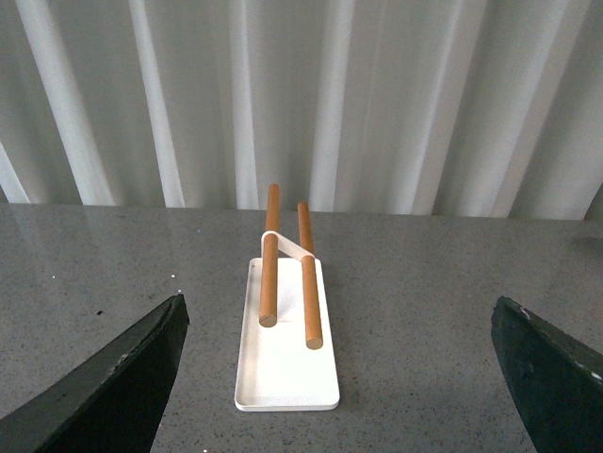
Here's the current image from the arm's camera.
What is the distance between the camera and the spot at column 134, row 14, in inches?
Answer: 21.0 inches
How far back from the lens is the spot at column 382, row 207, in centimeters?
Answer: 77.0 centimeters
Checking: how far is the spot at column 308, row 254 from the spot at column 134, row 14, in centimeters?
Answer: 43.0 centimeters
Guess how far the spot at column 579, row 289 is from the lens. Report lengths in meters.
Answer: 0.566 meters
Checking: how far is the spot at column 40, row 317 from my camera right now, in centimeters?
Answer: 47.4 centimeters
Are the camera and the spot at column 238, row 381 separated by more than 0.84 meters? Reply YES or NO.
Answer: NO
